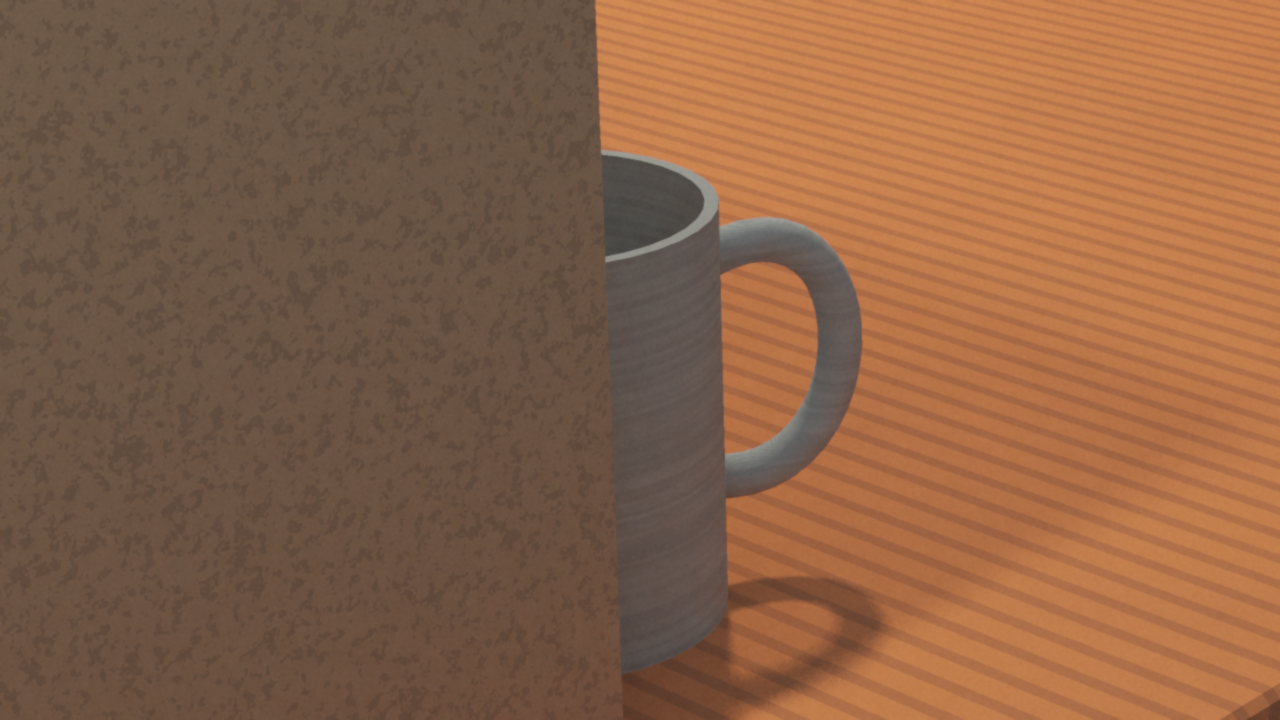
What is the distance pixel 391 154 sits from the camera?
53.4 centimetres

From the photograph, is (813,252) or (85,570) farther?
(813,252)

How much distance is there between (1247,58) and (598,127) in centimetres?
54.1

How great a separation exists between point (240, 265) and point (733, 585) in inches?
8.14

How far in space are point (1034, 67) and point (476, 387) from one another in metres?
0.53

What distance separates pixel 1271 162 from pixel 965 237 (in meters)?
0.12

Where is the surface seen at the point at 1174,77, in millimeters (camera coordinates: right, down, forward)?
(179, -94, 1038)

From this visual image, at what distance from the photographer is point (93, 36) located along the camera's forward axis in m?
0.49

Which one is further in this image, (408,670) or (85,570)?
(408,670)

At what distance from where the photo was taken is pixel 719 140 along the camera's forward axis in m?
0.99

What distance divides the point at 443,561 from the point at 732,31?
564mm

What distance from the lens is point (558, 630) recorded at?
1.936 feet

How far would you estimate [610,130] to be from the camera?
39.54 inches

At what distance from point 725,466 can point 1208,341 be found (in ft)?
0.61

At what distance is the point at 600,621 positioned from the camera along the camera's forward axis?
1.957 ft

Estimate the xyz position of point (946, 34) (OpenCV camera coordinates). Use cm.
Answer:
(10.8, -11.5, 109.3)

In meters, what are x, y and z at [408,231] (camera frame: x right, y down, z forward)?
(-0.040, -0.022, 0.541)

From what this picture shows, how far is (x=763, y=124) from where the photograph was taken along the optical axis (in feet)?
3.30

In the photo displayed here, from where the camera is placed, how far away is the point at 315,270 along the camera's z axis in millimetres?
531

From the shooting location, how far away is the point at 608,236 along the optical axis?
0.69 metres

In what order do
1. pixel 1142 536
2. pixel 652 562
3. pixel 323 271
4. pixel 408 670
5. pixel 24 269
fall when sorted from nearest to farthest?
pixel 24 269 → pixel 323 271 → pixel 408 670 → pixel 652 562 → pixel 1142 536

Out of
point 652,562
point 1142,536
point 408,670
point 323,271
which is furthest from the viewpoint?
point 1142,536

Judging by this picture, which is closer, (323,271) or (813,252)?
(323,271)
